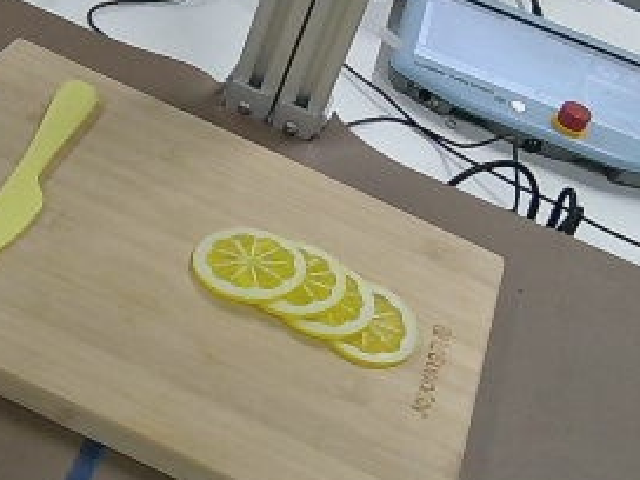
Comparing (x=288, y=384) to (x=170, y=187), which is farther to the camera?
(x=170, y=187)

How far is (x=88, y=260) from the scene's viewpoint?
0.543 m

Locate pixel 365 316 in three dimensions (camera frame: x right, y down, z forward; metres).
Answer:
(0.024, 0.040, 0.568)

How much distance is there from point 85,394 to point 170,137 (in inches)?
7.97

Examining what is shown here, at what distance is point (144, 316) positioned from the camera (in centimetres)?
52.8

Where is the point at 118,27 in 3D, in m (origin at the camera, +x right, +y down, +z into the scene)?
(-0.175, -0.185, 0.935)

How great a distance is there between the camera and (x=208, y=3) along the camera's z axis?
101.4 centimetres

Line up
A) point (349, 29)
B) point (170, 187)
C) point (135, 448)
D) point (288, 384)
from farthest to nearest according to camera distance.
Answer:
point (349, 29)
point (170, 187)
point (288, 384)
point (135, 448)

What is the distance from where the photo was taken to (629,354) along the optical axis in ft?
2.165

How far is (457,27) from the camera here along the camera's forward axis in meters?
1.080

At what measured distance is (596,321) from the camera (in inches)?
26.57

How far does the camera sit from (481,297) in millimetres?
625

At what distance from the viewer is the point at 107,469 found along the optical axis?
47.9 cm

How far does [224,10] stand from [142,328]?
0.557m

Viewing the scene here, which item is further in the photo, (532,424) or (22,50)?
(22,50)

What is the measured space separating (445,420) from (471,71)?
54.5 cm

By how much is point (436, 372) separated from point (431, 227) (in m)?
0.120

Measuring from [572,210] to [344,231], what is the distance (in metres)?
0.219

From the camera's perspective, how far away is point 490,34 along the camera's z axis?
1.095m

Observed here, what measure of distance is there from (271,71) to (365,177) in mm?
90

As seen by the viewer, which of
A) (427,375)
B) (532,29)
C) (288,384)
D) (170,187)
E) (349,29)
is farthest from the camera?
(532,29)

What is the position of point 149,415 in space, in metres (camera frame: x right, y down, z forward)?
(-0.076, 0.078, 0.487)
